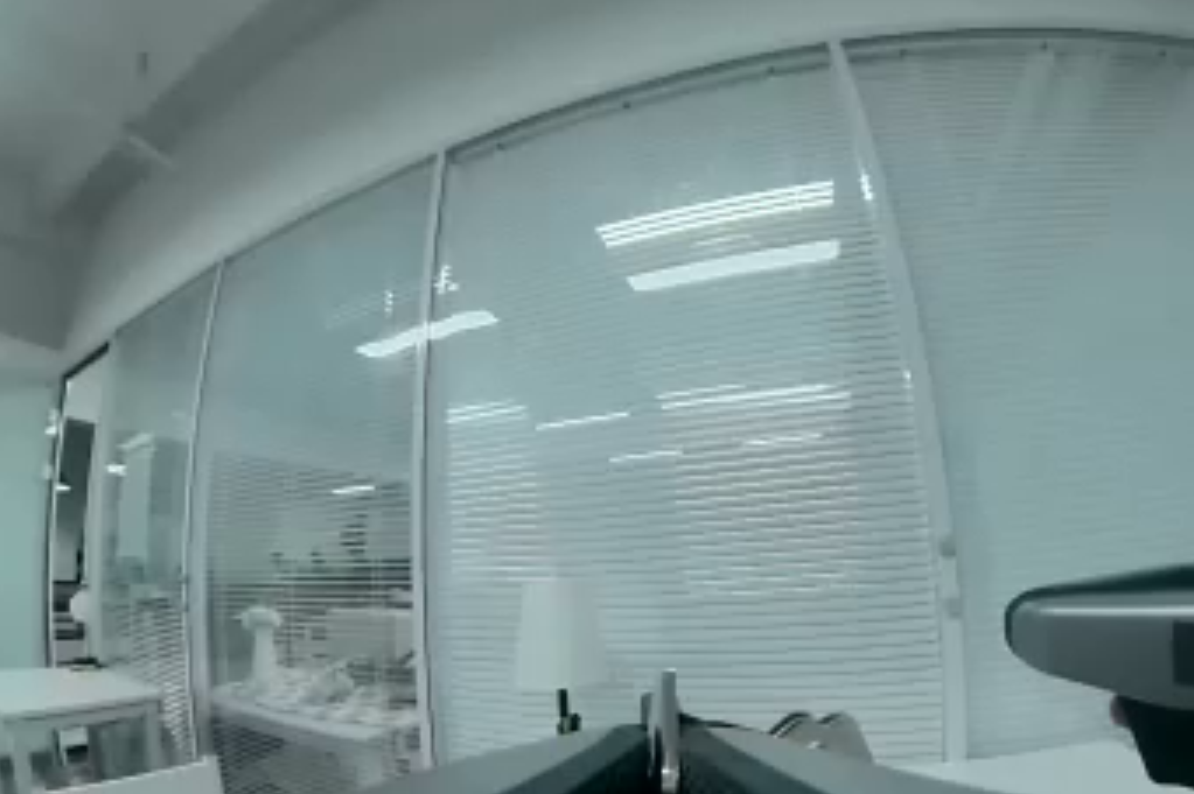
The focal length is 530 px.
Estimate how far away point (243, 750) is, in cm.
132.4
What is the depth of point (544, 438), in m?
1.14
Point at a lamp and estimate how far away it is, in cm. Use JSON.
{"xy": [558, 655], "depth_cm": 80.1}
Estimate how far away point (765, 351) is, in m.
1.03
